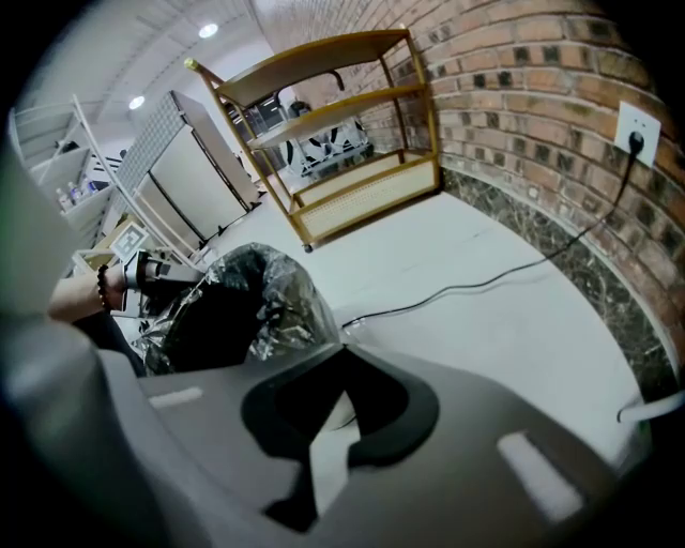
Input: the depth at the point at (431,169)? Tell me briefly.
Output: Looking through the camera, the point at (431,169) is about 555 mm away.
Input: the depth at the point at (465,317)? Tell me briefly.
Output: Looking through the camera, the point at (465,317) is about 310 mm away.
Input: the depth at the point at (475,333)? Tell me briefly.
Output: Looking through the camera, the point at (475,333) is about 278 mm away.
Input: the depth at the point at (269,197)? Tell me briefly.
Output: Looking through the camera, the point at (269,197) is about 1916 mm away.
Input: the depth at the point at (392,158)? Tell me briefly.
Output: Looking through the camera, the point at (392,158) is about 750 mm away.
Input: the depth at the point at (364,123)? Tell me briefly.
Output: Looking through the camera, the point at (364,123) is about 1037 mm away.
